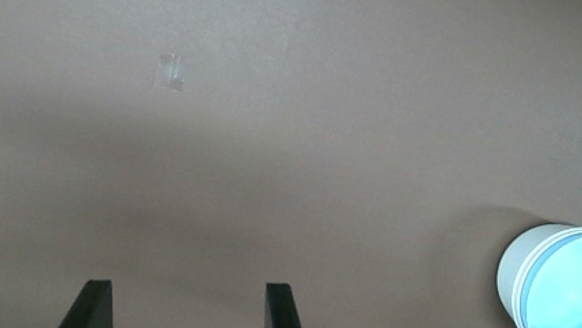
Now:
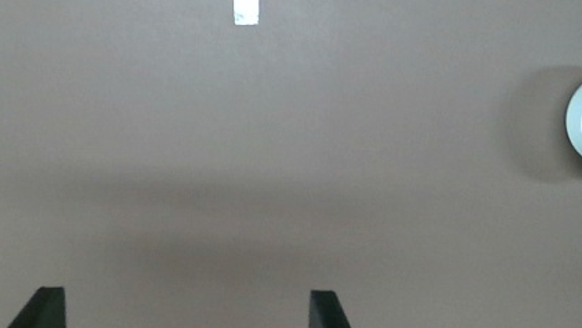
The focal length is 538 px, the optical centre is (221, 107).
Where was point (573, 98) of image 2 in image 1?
[512, 244]
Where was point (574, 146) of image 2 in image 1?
[500, 297]
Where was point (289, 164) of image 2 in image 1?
[185, 257]
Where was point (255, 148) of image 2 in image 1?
[148, 233]
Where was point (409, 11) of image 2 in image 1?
[357, 113]
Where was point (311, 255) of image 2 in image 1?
out of view
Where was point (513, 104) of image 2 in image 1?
[447, 238]
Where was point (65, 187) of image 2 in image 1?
out of view
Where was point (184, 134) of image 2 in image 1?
[69, 201]
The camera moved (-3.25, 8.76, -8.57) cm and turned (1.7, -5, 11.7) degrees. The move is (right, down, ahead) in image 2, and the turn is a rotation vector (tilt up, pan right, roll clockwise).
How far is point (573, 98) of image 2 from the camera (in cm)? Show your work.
In image 1: (512, 244)
Lens distortion: small
Corrected for the turn = (512, 244) rotated by (-1.7, 5, -11.7) degrees = (603, 198)
Shift in y = 198 - 98 = 100 px
Pixels from centre = 198 - 107 = 91 px
Depth = (focal length * move down - pixels from centre * move ahead) / shift = (538 * 8.76 - 91 * (-8.57)) / 100 = (4712.88 - (-779.87)) / 100 = 5492.75 / 100 = 54.9 cm
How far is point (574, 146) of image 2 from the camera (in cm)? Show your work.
In image 1: (500, 297)
Lens distortion: small
Corrected for the turn = (500, 297) rotated by (-1.7, 5, -11.7) degrees = (603, 256)
Shift in y = 256 - 146 = 110 px
Pixels from centre = 256 - 107 = 149 px
Depth = (focal length * move down - pixels from centre * move ahead) / shift = (538 * 8.76 - 149 * (-8.57)) / 110 = (4712.88 - (-1276.93)) / 110 = 5989.81 / 110 = 54.5 cm
